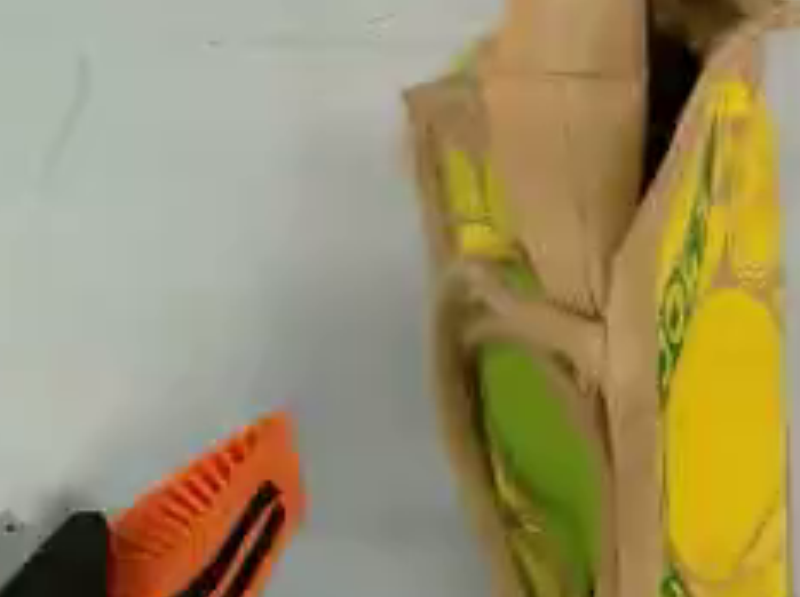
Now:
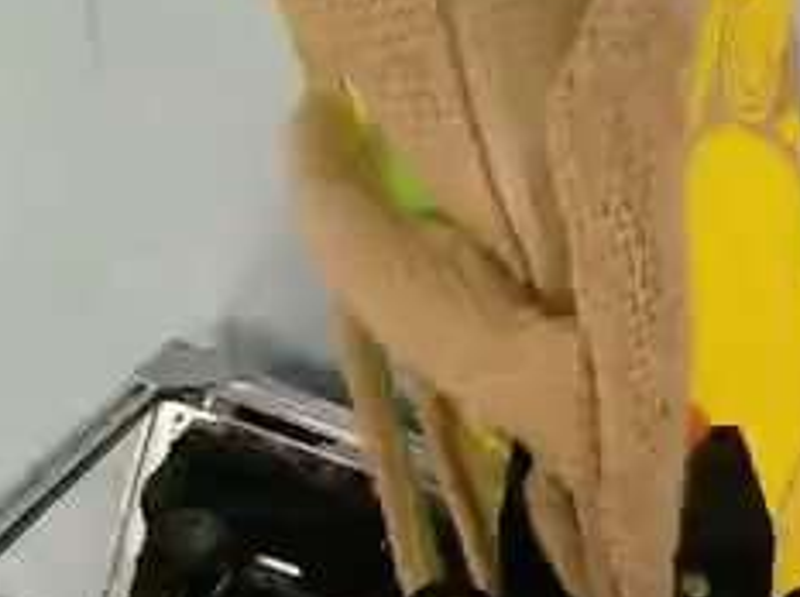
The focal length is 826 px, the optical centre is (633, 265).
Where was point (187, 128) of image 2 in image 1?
[122, 274]
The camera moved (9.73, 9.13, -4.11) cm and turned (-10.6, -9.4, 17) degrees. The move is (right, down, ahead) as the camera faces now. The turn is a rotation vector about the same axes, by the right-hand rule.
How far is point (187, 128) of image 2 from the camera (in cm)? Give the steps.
Same point in image 1: (122, 274)
Lens distortion: small
Corrected for the turn = (122, 274) rotated by (10.6, 9.4, -17) degrees = (293, 246)
Shift in y = 246 − 128 = 118 px
Pixels from centre = 246 − 265 = -19 px
Depth = (focal length × move down − pixels from centre × move ahead) ÷ shift = (826 × 9.13 − (-19) × (-4.11)) ÷ 118 = (7541.38 − 78.09) ÷ 118 = 7463.29 ÷ 118 = 63.2 cm
